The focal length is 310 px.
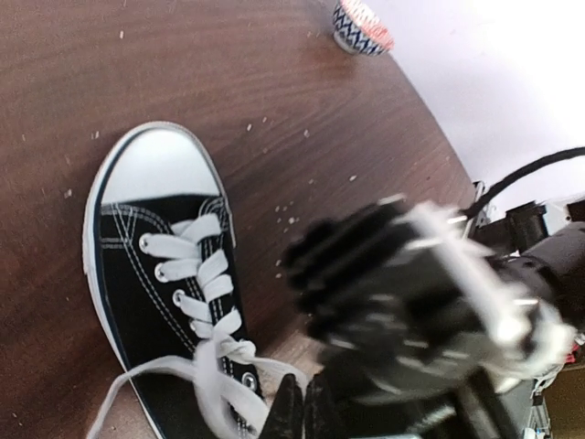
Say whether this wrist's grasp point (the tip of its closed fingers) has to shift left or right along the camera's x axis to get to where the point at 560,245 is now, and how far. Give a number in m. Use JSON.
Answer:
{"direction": "right", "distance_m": 0.133}

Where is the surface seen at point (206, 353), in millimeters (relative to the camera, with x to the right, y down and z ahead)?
(-44, 58, 132)

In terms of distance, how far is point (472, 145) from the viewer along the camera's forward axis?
59.8 cm

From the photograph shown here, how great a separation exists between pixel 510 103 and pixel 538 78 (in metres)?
0.086

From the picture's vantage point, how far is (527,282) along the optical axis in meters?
0.112

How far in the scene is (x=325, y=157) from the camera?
309 millimetres

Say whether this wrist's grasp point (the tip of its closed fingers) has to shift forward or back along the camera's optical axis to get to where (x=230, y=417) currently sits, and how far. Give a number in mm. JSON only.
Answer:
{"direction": "forward", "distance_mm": 32}

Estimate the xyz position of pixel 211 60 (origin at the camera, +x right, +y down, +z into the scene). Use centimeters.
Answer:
(-8.5, -16.2, 25.9)

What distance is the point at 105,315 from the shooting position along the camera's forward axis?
0.132 metres

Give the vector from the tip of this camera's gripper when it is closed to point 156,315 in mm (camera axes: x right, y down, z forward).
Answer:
(-74, -9, 48)

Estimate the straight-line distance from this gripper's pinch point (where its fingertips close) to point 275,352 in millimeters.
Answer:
124

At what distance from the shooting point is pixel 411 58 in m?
0.569

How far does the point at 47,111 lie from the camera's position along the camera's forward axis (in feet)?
0.511

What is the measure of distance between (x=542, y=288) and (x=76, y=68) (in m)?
0.329

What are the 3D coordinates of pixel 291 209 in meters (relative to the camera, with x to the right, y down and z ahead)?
(-0.008, -0.016, 0.261)

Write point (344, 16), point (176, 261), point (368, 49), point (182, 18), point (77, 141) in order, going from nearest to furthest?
point (176, 261)
point (77, 141)
point (182, 18)
point (344, 16)
point (368, 49)

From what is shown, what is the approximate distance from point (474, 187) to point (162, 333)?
67.6 centimetres

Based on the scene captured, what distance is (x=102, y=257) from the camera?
0.447 ft

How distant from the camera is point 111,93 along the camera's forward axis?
18.9 centimetres

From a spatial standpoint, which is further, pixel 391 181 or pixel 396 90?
pixel 396 90

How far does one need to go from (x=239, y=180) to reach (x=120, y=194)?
109 mm

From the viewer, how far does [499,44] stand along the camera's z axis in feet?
1.471

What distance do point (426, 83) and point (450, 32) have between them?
5.07 inches

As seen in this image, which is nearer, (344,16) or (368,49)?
(344,16)

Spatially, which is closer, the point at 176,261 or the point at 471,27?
the point at 176,261

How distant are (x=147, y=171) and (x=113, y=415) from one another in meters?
0.141

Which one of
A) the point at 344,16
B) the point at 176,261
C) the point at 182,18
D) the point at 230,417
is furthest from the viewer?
the point at 344,16
